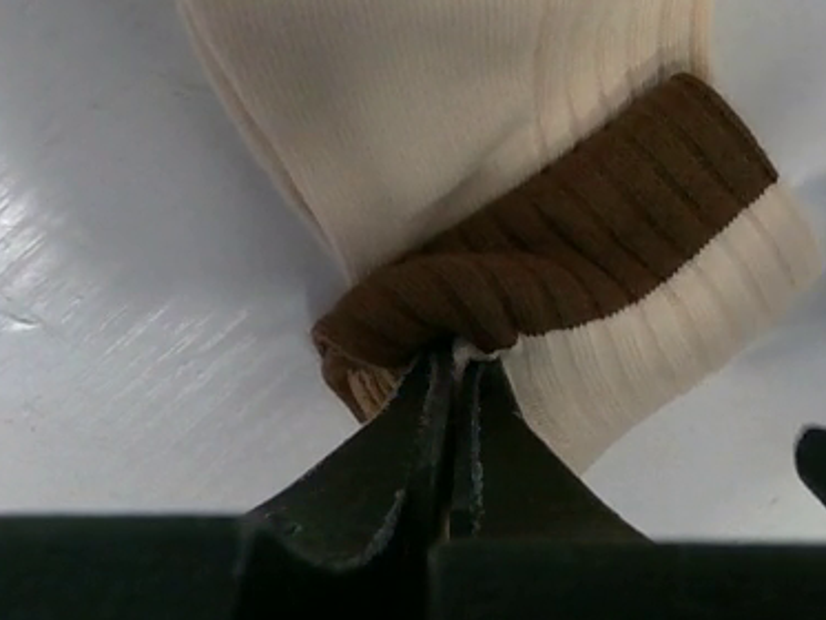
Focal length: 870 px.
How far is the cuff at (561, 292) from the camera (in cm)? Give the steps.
True span ≈ 4.7 cm
Opposite edges: (499, 197), (644, 417)
Span in pixels = sqrt((644 - 499)^2 + (417 - 197)^2) = 263 px
Depth = focal length * true span / span in pixels = 870 * 4.7 / 263 = 15.5 cm
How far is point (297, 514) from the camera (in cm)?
7.7
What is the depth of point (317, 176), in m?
0.133
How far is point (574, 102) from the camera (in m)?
0.146
